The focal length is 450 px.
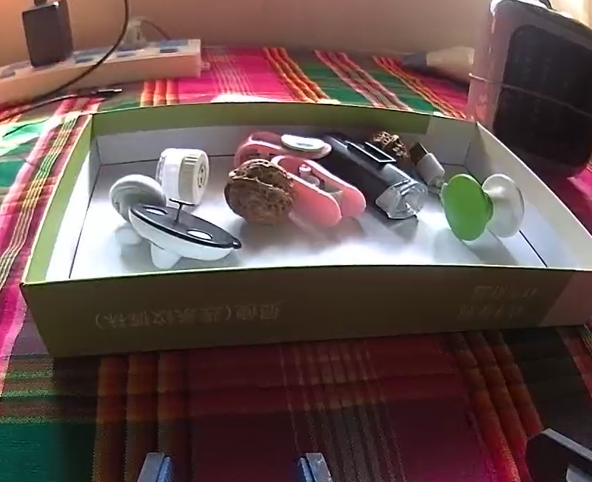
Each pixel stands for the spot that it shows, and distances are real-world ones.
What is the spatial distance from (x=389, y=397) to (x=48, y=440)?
11.4 cm

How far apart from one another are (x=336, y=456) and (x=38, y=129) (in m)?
0.313

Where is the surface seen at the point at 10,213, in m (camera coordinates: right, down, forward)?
(-0.152, -0.023, 0.208)

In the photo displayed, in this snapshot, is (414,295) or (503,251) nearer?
(414,295)

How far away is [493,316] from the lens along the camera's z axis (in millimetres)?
167

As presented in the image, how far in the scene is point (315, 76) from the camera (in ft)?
1.434

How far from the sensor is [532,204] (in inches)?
9.04

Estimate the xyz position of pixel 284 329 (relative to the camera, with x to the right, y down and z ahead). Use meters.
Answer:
(-0.004, 0.029, 0.148)

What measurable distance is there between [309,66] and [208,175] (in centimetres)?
30.2

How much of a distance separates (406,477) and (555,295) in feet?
0.338

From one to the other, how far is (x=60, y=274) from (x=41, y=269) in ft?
0.071

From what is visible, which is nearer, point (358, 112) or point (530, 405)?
point (530, 405)

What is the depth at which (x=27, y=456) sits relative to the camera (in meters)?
0.107

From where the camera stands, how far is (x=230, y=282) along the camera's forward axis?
13.0cm

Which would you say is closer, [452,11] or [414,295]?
[414,295]

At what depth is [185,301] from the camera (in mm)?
131

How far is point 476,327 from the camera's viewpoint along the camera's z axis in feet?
0.556

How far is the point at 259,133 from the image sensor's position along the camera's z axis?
0.793 ft

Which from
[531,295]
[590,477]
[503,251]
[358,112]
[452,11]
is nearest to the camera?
[590,477]

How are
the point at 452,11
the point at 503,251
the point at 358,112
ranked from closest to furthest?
1. the point at 503,251
2. the point at 358,112
3. the point at 452,11

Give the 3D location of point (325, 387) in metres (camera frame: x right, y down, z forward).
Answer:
(0.010, 0.048, 0.142)

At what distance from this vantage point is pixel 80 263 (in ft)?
0.571

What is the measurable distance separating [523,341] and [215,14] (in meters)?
0.505
